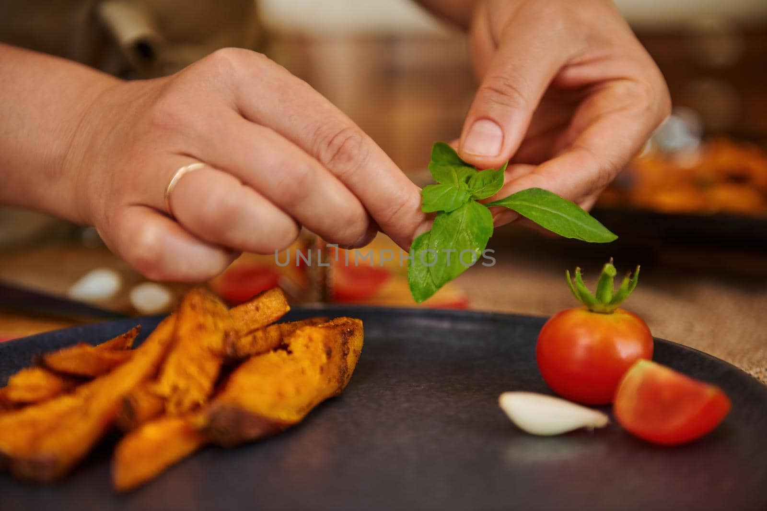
(1) Along its longest axis, how long is the gold wedding ring? Use centimeters. Roughly is fine.
Solution: around 2 centimeters
(2) longest dimension the garlic clove near (548, 413)
Use centimeters. Roughly is fine.
Solution: around 3 centimeters
(3) How much jaw opening does the garlic clove near (548, 413) require? Use centimeters. Roughly is fine.
Solution: I'd say 1 centimeter.
(4) How much jaw opening does the cherry tomato near (593, 342) require? Use centimeters. Roughly is fine.
Solution: It measures about 3 centimeters.
